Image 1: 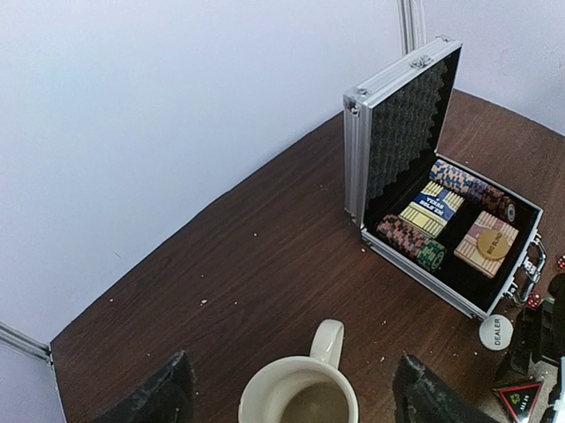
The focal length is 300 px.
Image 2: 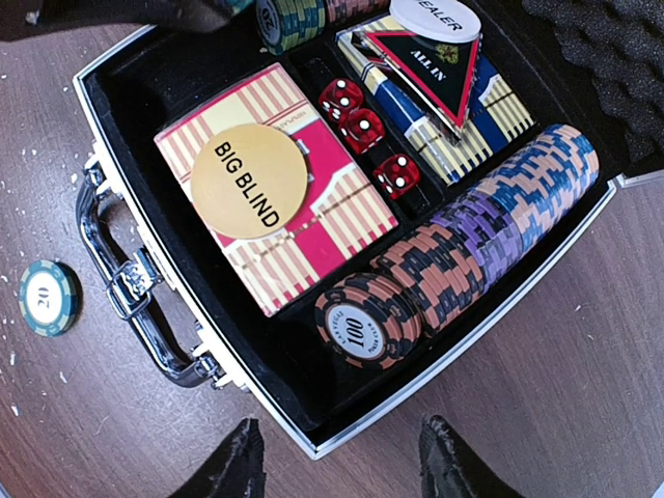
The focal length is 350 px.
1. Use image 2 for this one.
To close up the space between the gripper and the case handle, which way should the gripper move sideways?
left
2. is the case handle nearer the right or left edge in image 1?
right
